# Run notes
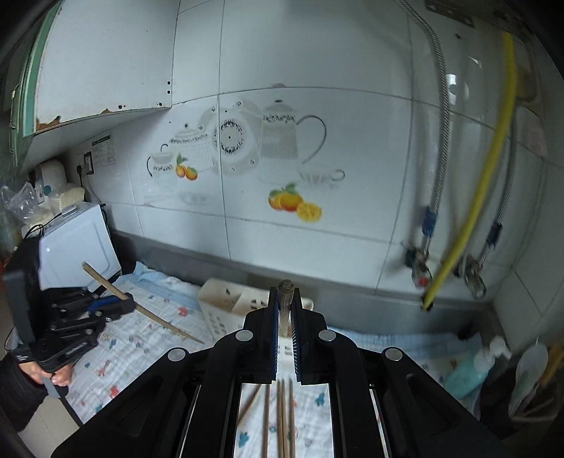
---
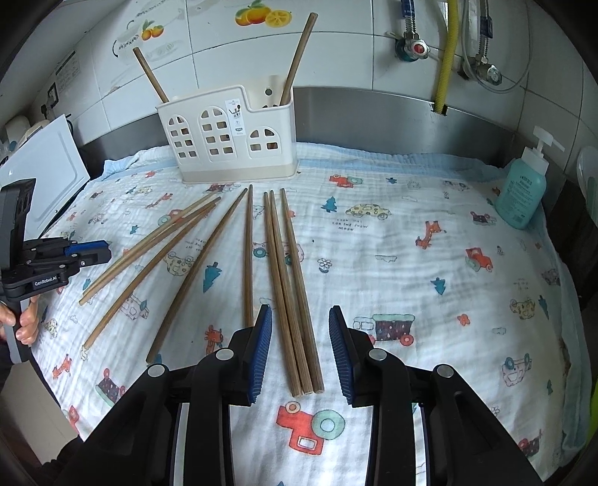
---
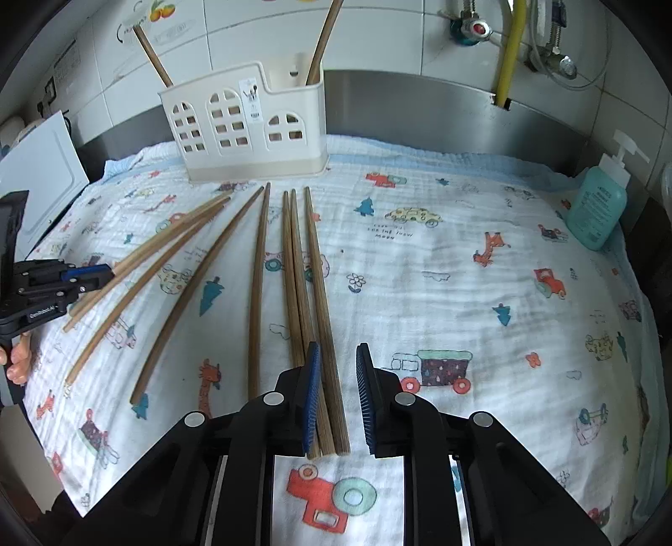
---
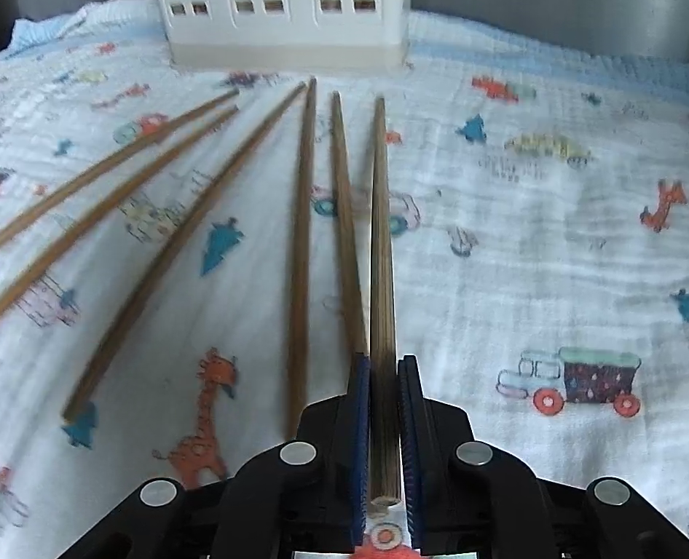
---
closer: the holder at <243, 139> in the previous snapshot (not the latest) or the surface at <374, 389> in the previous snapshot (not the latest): The surface at <374, 389> in the previous snapshot (not the latest)
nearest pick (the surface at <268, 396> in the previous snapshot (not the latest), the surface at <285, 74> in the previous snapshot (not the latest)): The surface at <268, 396> in the previous snapshot (not the latest)
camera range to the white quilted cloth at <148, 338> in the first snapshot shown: 39.7 centimetres
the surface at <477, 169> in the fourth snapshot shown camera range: 21.9 centimetres
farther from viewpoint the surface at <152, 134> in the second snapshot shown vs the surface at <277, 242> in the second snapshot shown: The surface at <152, 134> in the second snapshot shown
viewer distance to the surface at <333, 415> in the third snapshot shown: 12.5 centimetres
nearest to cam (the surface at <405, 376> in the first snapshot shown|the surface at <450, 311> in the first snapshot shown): The surface at <405, 376> in the first snapshot shown
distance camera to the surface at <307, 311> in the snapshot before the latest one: 16.5 centimetres
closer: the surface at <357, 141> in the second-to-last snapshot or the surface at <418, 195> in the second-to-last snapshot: The surface at <418, 195> in the second-to-last snapshot
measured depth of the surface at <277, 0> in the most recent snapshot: 25.3 centimetres
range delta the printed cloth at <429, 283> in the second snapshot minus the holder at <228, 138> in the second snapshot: -8.1 centimetres
